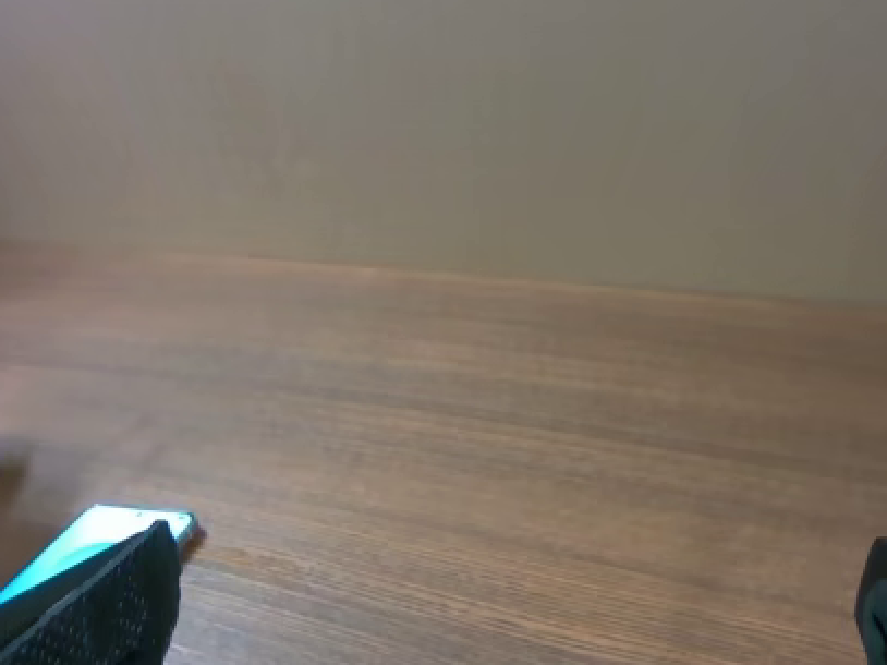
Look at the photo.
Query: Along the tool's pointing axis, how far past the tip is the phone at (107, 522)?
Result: 8.5 in.
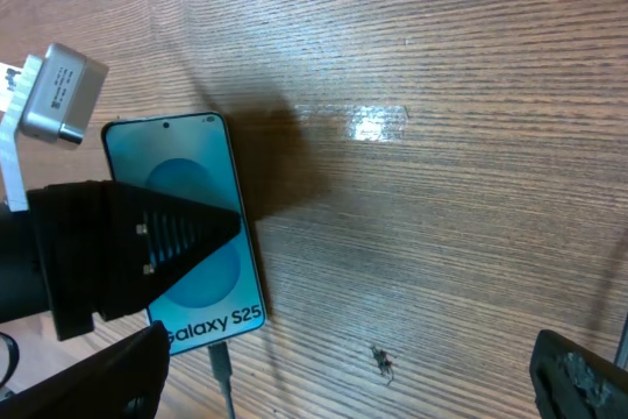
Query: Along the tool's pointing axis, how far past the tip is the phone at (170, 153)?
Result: 5.5 in.
